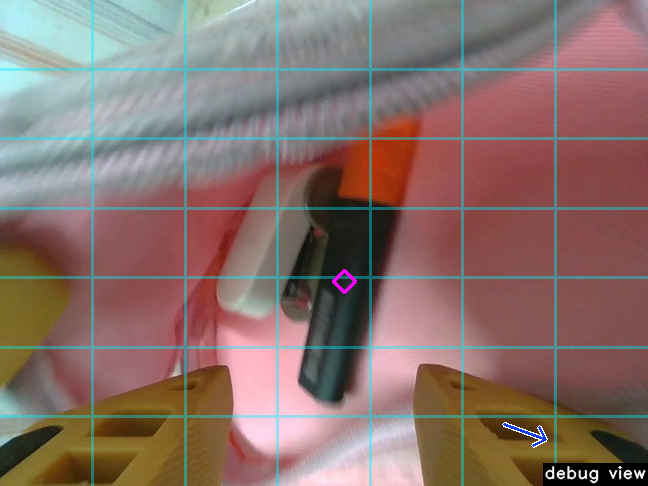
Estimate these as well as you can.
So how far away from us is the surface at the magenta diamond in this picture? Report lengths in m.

0.135 metres

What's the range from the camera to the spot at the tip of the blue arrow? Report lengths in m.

0.066 metres

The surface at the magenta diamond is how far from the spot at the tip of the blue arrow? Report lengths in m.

0.078 metres

